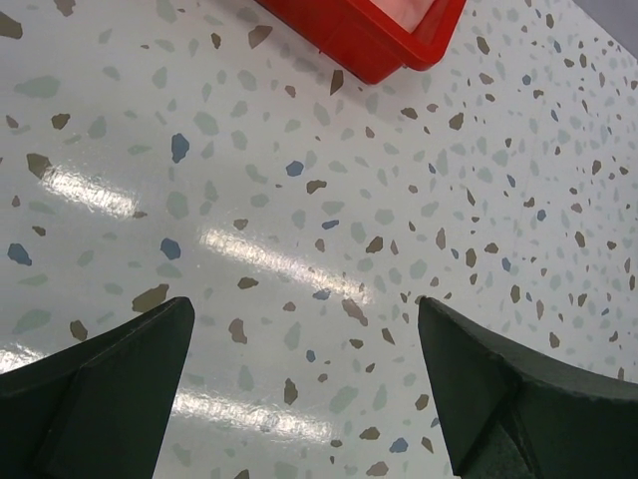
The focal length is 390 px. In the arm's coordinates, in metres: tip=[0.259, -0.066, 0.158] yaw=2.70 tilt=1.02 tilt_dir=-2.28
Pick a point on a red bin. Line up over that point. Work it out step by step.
Red bin: at (351, 30)
Going straight down, the gripper lands at: (230, 299)
Error right in the picture ≈ 0.074 m
Error up in the picture ≈ 0.201 m
Picture right, in the arm's axes = (cos(yaw), sin(yaw)) = (cos(2.70), sin(2.70)) = (-0.904, 0.427)
Picture up, in the arm's axes = (-sin(yaw), cos(yaw)) = (-0.427, -0.904)
Move = error right * picture right + error up * picture up = 0.074 * (-0.904, 0.427) + 0.201 * (-0.427, -0.904) = (-0.153, -0.150) m
New position = tip + move = (0.259, -0.066) + (-0.153, -0.150) = (0.106, -0.216) m
Length of the move = sqrt((-0.153)^2 + (-0.150)^2) = 0.214 m
Lined up to begin with (within 0.02 m)? 0.214 >= 0.02, so no
